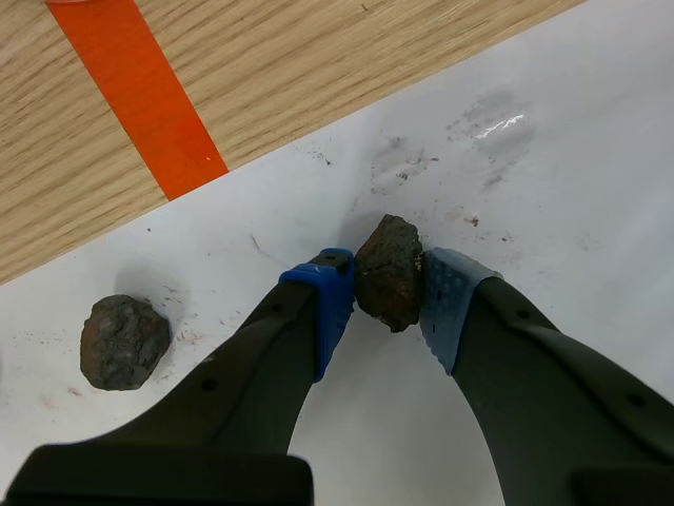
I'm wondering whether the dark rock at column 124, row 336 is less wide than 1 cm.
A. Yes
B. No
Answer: B
